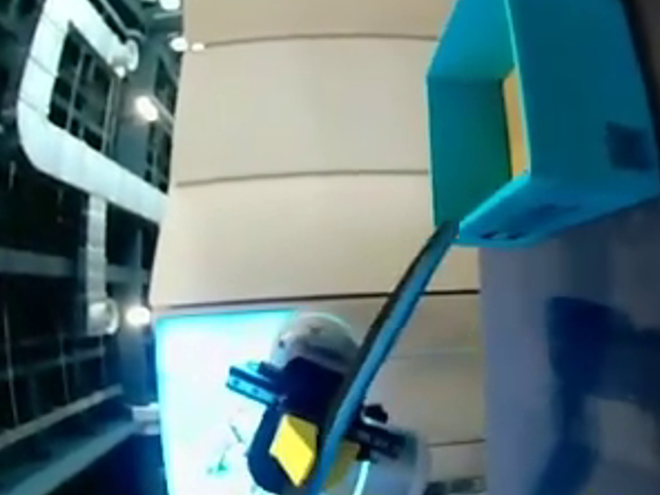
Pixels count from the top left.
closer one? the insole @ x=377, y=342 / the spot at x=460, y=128 insole @ x=377, y=342
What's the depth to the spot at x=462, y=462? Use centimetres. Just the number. 192.8
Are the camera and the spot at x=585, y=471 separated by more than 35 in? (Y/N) N.
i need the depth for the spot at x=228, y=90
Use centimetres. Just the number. 235.5
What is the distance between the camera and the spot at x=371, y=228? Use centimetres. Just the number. 213.6
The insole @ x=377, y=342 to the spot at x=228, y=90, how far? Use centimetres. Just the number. 238.3
